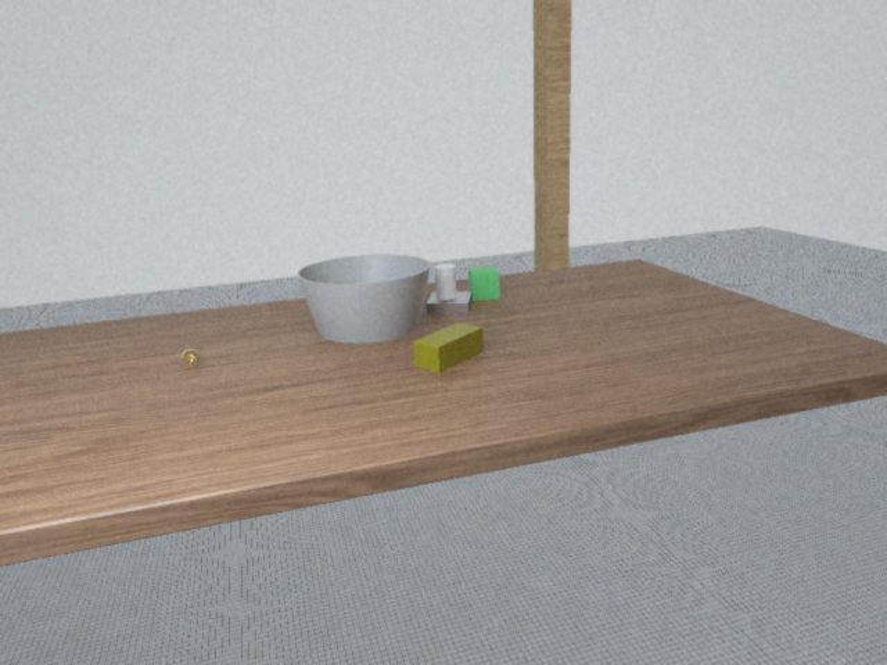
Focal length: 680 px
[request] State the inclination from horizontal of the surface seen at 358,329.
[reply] 75 degrees
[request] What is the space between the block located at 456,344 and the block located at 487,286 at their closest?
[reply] 21.6 centimetres
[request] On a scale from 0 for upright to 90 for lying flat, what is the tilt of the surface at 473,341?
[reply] 1 degree
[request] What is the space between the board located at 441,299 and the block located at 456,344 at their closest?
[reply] 14.5 centimetres
